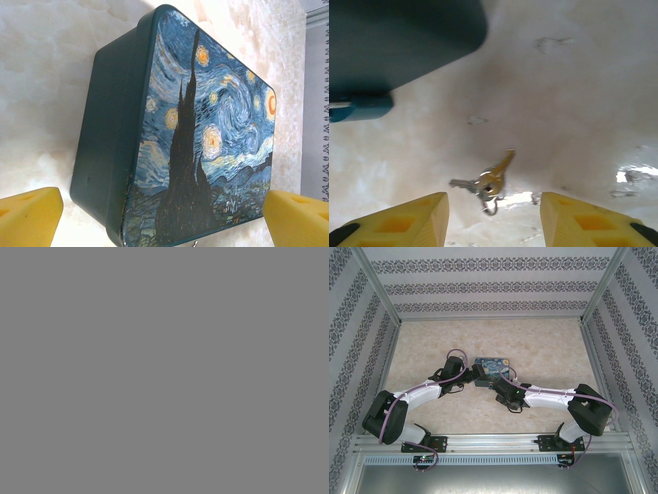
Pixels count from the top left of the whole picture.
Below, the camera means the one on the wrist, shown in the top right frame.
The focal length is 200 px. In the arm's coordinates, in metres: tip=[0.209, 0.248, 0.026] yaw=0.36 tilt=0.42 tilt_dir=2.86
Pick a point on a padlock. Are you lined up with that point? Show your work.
Padlock: at (360, 106)
Going straight down, the gripper lands at: (507, 182)
Error right in the image ≈ -0.075 m
Error up in the image ≈ 0.042 m
Image right, in the arm's axes = (cos(yaw), sin(yaw)) = (cos(0.36), sin(0.36)) = (0.936, 0.352)
Image up, in the arm's axes = (-sin(yaw), cos(yaw)) = (-0.352, 0.936)
Move = error right * image right + error up * image up = -0.075 * (0.936, 0.352) + 0.042 * (-0.352, 0.936) = (-0.085, 0.013) m
Target = tip + move = (0.209, 0.248) + (-0.085, 0.013) = (0.124, 0.261) m
Length of the move = sqrt((-0.085)^2 + 0.013^2) = 0.086 m
Lined up (within 0.02 m)? 0.086 >= 0.02, so no
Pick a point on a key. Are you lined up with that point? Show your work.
Key: at (492, 178)
Going straight down, the gripper lands at: (507, 182)
Error right in the image ≈ -0.008 m
Error up in the image ≈ 0.001 m
Image right, in the arm's axes = (cos(yaw), sin(yaw)) = (cos(0.36), sin(0.36)) = (0.936, 0.352)
Image up, in the arm's axes = (-sin(yaw), cos(yaw)) = (-0.352, 0.936)
Move = error right * image right + error up * image up = -0.008 * (0.936, 0.352) + 0.001 * (-0.352, 0.936) = (-0.008, -0.002) m
Target = tip + move = (0.209, 0.248) + (-0.008, -0.002) = (0.201, 0.246) m
Length of the move = sqrt((-0.008)^2 + (-0.002)^2) = 0.008 m
Lined up (within 0.02 m)? 0.008 < 0.02, so yes
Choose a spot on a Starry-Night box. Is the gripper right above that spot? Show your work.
Starry-Night box: at (401, 36)
Going straight down, the gripper lands at: (507, 182)
Error right in the image ≈ -0.021 m
Error up in the image ≈ 0.068 m
Image right, in the arm's axes = (cos(yaw), sin(yaw)) = (cos(0.36), sin(0.36)) = (0.936, 0.352)
Image up, in the arm's axes = (-sin(yaw), cos(yaw)) = (-0.352, 0.936)
Move = error right * image right + error up * image up = -0.021 * (0.936, 0.352) + 0.068 * (-0.352, 0.936) = (-0.044, 0.056) m
Target = tip + move = (0.209, 0.248) + (-0.044, 0.056) = (0.165, 0.304) m
Length of the move = sqrt((-0.044)^2 + 0.056^2) = 0.071 m
Lined up (within 0.02 m)? 0.071 >= 0.02, so no
